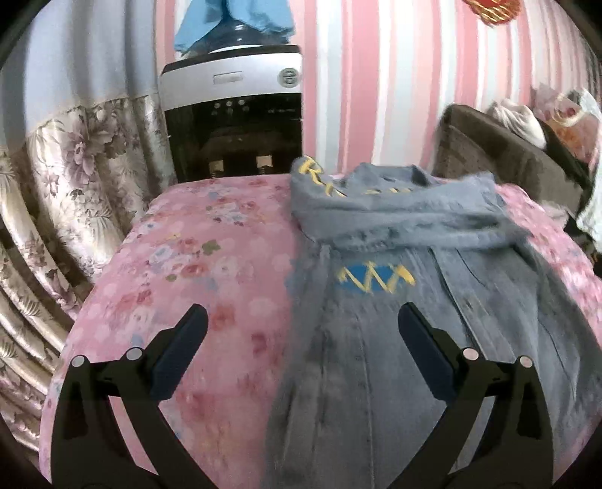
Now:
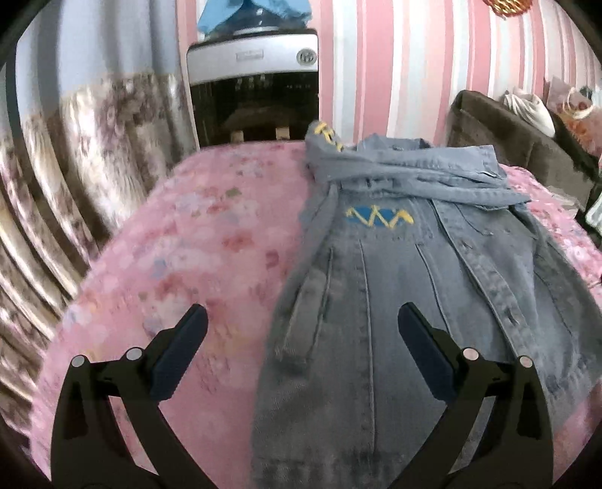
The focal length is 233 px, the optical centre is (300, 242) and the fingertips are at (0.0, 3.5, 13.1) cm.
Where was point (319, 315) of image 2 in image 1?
[316, 421]
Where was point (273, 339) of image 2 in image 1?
[270, 447]
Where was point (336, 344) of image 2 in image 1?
[336, 449]
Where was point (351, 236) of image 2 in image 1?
[346, 310]
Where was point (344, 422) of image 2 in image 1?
out of view
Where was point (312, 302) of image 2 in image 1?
[308, 405]
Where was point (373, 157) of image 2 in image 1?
[367, 202]
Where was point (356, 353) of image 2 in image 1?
[357, 455]
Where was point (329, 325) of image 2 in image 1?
[328, 427]
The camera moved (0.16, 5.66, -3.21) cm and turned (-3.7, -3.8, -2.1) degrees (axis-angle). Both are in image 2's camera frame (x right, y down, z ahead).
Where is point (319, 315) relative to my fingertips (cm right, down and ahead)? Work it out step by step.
Match in image 1: (316, 421)
Lens distortion: too large to triangulate
Estimated depth ~ 15.3 cm
Right of the camera ~ 1.3 cm
Down from the camera ~ 5.0 cm
From the fingertips = (right, down, depth) - fingertips = (1.3, 5.0, 15.3) - (0.0, 3.5, 13.1) = (1.3, 1.5, 2.2) cm
Is that point where the fingertips would close? no
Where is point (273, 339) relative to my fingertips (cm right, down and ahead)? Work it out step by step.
Match in image 1: (270, 447)
Lens distortion: too large to triangulate
Estimated depth ~ 13.7 cm
Right of the camera ~ -1.7 cm
Down from the camera ~ 6.1 cm
From the fingertips = (right, down, depth) - fingertips = (-1.7, 6.1, 13.7) - (0.0, 3.5, 13.1) = (-1.7, 2.6, 0.6) cm
Is that point where the fingertips would close? no
